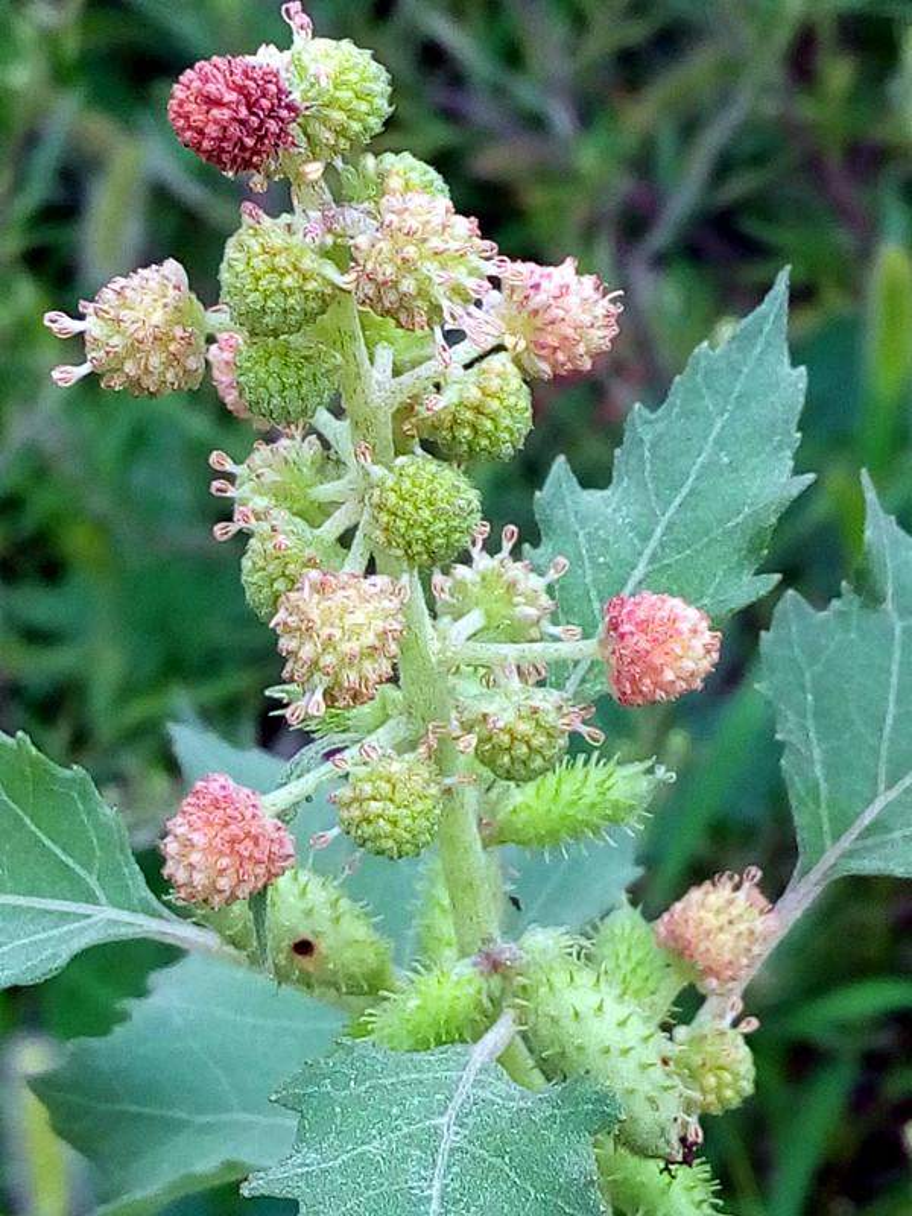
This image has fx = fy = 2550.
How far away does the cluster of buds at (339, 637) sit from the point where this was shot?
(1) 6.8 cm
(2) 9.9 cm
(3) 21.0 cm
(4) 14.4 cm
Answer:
4
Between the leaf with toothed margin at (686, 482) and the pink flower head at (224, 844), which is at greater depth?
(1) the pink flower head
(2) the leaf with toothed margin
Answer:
2
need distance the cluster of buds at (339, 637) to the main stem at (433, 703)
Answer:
1.3 cm
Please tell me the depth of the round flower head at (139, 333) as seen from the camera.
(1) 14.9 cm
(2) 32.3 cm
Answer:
1
